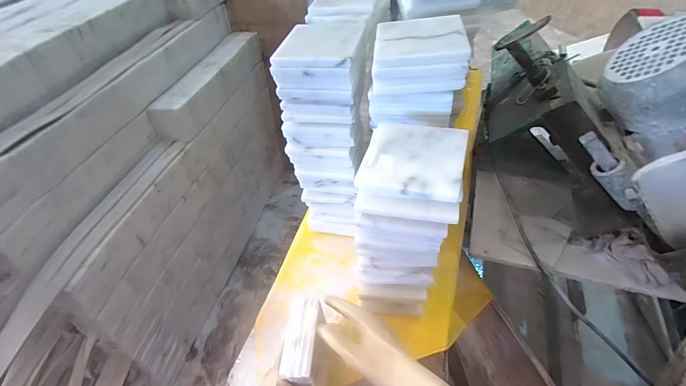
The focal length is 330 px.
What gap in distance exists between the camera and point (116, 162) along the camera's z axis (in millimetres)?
860

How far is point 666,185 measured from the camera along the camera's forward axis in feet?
1.37

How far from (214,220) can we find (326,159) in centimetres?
76.3

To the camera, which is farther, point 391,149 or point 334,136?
point 334,136

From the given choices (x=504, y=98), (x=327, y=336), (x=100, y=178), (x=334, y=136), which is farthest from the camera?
(x=100, y=178)

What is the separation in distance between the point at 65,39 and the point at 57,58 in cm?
5.4

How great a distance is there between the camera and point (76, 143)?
29.48 inches

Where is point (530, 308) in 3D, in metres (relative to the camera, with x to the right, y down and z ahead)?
(0.766, 0.470, 1.330)

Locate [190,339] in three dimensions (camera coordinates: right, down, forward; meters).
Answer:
(-0.495, 0.475, 1.056)

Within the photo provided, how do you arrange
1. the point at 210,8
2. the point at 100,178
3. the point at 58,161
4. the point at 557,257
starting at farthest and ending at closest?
the point at 210,8 > the point at 100,178 > the point at 58,161 > the point at 557,257

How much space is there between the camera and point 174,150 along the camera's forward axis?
3.147 ft

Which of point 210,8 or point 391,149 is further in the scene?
point 210,8

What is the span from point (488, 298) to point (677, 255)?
309 mm

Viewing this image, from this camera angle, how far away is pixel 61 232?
0.74m

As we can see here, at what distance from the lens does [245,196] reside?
4.284 feet

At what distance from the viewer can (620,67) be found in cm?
46.3

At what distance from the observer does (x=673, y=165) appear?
391 millimetres

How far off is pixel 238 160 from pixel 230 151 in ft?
0.21

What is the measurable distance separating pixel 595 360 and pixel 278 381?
1.35 metres

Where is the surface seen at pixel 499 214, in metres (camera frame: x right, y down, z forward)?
(0.348, 0.049, 0.726)

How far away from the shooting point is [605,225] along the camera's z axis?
61.2cm

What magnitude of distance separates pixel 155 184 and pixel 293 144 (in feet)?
1.88

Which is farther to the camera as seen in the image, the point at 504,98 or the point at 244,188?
the point at 244,188
